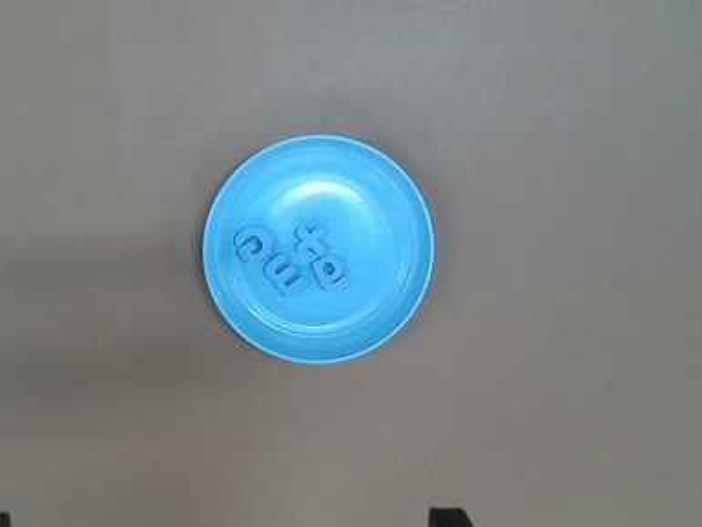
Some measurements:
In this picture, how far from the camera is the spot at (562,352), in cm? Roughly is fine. 67 centimeters
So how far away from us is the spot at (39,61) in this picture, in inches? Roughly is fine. 22 inches
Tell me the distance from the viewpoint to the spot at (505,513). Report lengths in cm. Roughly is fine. 69 centimeters
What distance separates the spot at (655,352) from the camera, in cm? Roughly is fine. 68 centimeters
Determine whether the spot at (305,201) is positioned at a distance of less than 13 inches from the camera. no
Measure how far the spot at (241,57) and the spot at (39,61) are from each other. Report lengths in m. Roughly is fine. 0.17 meters
